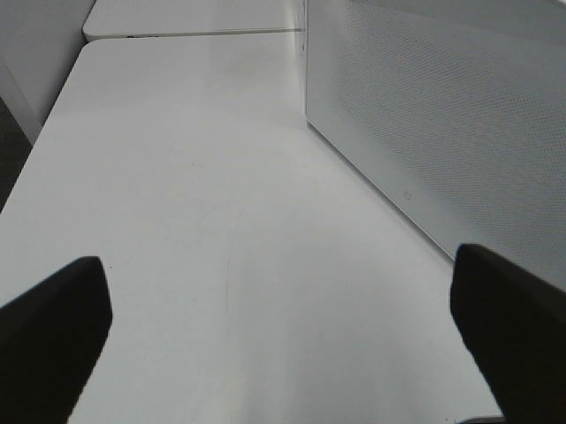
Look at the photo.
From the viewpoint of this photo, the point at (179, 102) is 593 mm away.
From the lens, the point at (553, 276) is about 309 mm away.
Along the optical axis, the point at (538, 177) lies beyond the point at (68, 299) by 186 mm.
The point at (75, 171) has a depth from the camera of 512 mm.
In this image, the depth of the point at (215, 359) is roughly 362 mm.
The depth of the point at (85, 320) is 108 mm.
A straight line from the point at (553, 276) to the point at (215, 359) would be 263 mm long.
